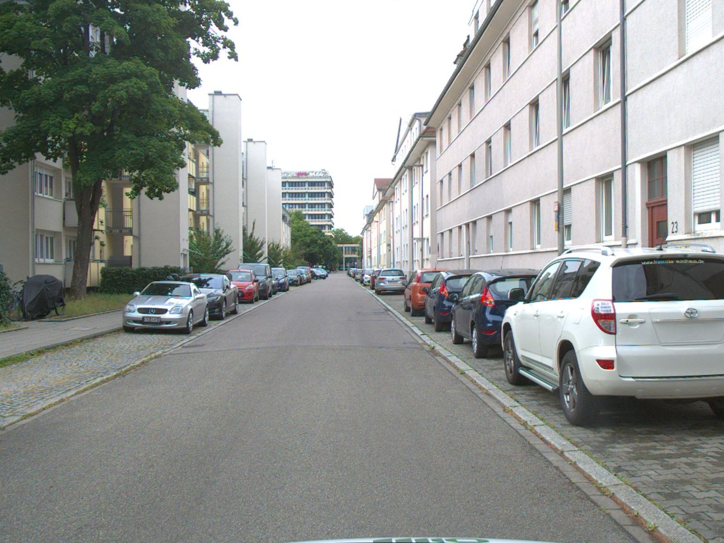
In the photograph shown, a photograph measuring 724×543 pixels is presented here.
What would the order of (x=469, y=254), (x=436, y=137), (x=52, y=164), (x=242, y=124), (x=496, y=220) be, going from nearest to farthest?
(x=496, y=220), (x=52, y=164), (x=469, y=254), (x=436, y=137), (x=242, y=124)

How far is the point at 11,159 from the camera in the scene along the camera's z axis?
28.3 metres

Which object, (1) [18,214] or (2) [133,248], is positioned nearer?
(1) [18,214]

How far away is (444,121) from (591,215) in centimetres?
2572

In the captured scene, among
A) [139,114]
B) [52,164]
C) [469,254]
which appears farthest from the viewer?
[469,254]

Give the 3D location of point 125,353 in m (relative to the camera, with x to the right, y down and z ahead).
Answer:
(-4.72, 1.55, 14.82)

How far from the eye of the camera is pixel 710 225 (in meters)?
12.3

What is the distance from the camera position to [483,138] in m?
31.0

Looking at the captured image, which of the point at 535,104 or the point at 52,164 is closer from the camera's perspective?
the point at 535,104

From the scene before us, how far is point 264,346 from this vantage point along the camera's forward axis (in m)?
14.9

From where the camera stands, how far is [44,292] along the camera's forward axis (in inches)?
833

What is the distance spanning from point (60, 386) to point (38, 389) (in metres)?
0.49

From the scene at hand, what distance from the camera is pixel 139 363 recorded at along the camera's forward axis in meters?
13.2

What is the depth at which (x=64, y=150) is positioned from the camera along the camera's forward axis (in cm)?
3018

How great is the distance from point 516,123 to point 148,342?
1465 cm

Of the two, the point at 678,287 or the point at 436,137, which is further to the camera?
the point at 436,137

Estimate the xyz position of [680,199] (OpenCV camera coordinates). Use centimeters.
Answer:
(575, -123, 1295)

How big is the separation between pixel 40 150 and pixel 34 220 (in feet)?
12.8

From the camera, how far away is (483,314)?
12.3m

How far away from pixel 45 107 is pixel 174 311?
454 inches

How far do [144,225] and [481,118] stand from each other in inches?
795

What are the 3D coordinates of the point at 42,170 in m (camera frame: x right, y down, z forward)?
(-14.26, -4.31, 33.28)

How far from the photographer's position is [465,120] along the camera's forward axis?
116 feet
